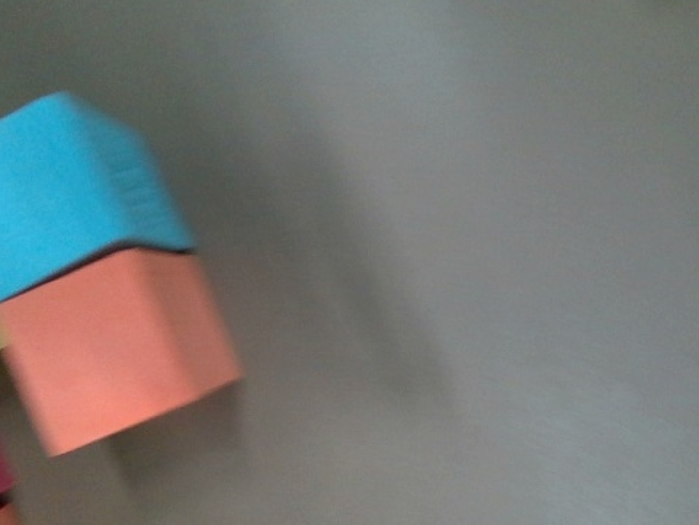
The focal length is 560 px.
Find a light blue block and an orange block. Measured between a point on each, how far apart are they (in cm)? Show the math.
Light blue block: at (54, 186), depth ~ 21.0 cm
Orange block: at (119, 342), depth ~ 21.5 cm
Difference in the image plane ~ 6.3 cm
Depth difference = 21.5 - 21.0 = 0.5 cm
Total distance = sqrt(difference in the image plane**2 + depth difference**2) = sqrt(6.3**2 + 0.5**2) = 6.3 cm
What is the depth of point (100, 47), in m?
0.265
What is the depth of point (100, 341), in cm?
21.4
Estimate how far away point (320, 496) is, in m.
0.276
